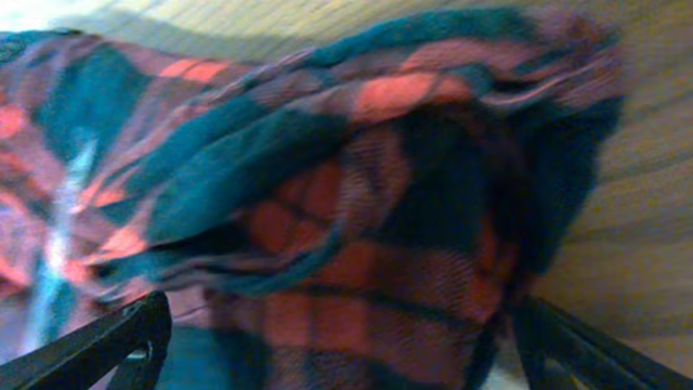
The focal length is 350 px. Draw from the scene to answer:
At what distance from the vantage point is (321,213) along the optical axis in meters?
0.084

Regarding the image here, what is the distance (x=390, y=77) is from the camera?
0.076 meters

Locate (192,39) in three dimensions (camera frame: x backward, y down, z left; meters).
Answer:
(-0.166, -0.073, 0.072)

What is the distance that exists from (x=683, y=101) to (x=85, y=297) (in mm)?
180

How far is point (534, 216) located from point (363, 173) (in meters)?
0.047

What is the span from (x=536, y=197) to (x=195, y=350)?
10.1cm

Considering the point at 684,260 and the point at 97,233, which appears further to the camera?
the point at 97,233

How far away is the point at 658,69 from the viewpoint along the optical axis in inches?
3.37

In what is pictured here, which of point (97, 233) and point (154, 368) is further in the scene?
point (97, 233)

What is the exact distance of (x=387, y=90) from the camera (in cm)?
7.5

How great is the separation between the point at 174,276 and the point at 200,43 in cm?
11.4

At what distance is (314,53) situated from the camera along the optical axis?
86 millimetres

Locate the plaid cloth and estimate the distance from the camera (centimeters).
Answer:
(324, 206), 8.3 centimeters

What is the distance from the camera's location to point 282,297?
0.090 m

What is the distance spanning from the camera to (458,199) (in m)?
0.079

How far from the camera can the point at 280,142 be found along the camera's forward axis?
0.267 feet

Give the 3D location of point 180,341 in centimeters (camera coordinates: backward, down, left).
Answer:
(-10.0, 4.3, 4.7)

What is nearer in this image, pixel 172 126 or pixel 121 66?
pixel 172 126
